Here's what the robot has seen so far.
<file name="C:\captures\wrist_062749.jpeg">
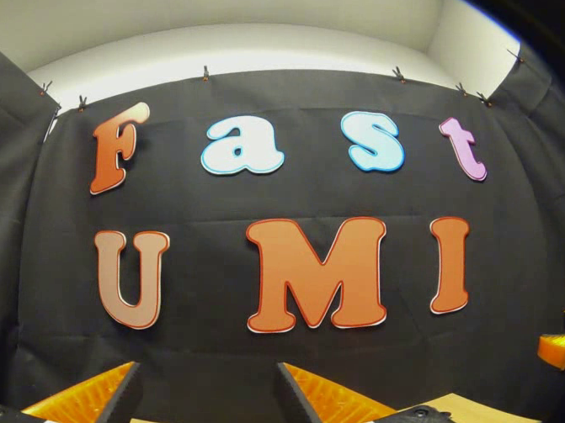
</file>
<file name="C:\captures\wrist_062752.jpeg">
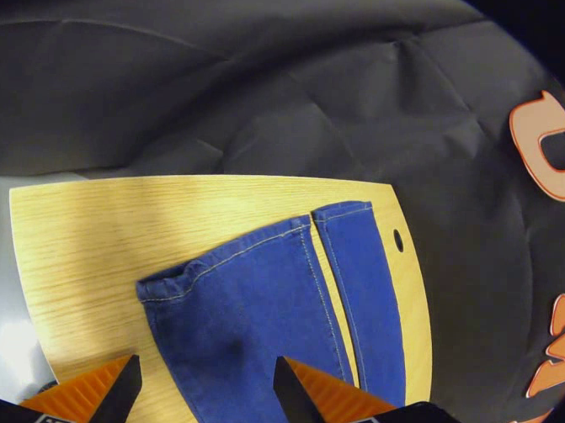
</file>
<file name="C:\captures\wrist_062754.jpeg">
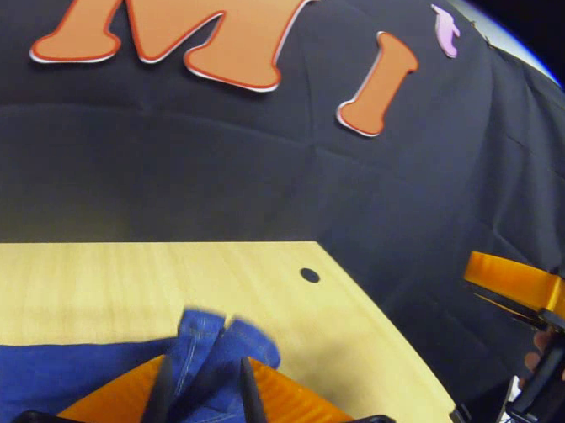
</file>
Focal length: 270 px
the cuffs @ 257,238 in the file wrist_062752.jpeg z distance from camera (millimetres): 241
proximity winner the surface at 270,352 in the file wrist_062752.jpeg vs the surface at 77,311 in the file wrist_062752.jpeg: surface at 77,311 in the file wrist_062752.jpeg
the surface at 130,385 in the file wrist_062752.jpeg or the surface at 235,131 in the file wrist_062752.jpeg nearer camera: surface at 130,385 in the file wrist_062752.jpeg
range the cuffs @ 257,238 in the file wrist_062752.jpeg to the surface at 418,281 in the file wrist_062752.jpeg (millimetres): 588
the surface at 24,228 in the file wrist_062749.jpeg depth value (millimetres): 604
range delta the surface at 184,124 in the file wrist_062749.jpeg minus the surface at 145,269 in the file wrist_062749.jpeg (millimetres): 157
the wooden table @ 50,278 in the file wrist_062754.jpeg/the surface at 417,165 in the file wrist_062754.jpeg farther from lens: surface at 417,165 in the file wrist_062754.jpeg
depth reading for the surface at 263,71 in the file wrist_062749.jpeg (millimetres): 868
